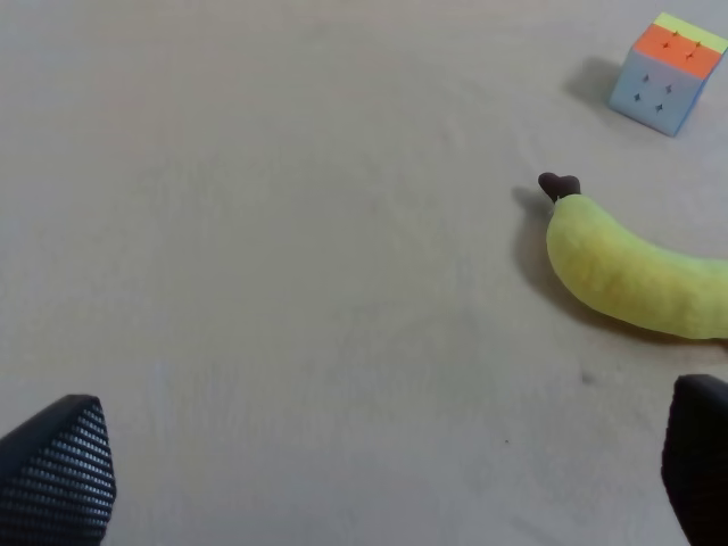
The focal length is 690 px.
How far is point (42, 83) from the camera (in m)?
0.53
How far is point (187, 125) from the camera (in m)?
0.51
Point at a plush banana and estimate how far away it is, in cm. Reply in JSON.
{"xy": [631, 274], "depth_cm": 39.0}
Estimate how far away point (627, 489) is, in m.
0.37
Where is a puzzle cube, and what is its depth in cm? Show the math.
Position in the image: (668, 71)
Edge pixels: (627, 54), (701, 90)
Apparent size = √((701 - 627)² + (90 - 54)²) = 82 px
Real size ≈ 5.6 cm
Distance from the camera = focal length · real size / apparent size = 690 · 5.6 / 82 = 47.1 cm
